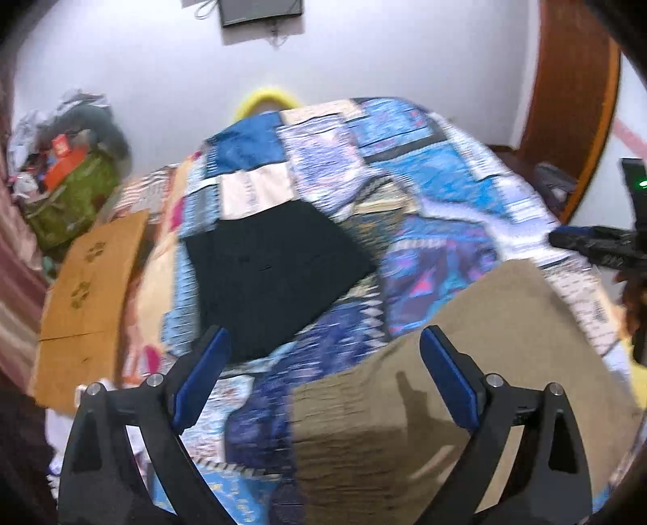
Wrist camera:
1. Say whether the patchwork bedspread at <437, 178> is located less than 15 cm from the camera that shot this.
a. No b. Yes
a
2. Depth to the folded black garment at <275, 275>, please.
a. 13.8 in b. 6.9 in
a
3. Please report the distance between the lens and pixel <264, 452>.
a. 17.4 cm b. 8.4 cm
a
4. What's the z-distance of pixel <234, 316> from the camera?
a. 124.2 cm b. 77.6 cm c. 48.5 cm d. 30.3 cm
d
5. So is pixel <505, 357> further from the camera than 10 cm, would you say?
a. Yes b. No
a
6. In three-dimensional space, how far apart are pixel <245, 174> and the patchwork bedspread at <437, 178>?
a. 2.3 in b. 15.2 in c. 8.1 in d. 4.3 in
b
